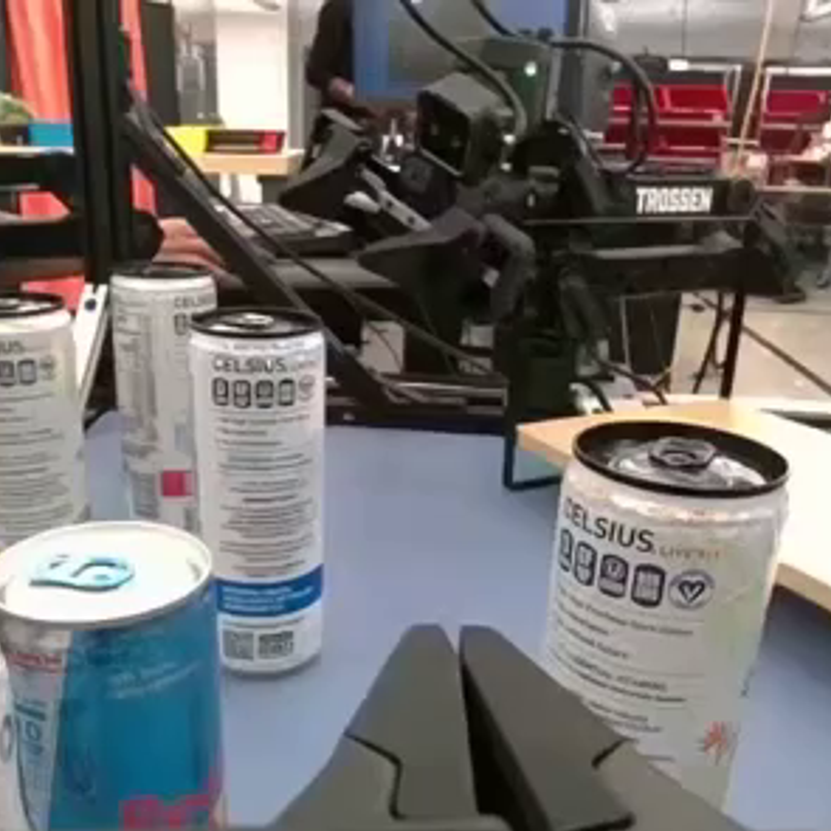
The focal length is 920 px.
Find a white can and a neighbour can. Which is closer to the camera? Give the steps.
White can: pixel (257, 347), depth ≈ 35.8 cm
Neighbour can: pixel (100, 587), depth ≈ 20.5 cm
Comparison: 20.5 < 35.8
Closer to the camera: neighbour can
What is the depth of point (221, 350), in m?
0.356
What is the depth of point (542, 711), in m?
0.081
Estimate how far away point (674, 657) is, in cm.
24.0
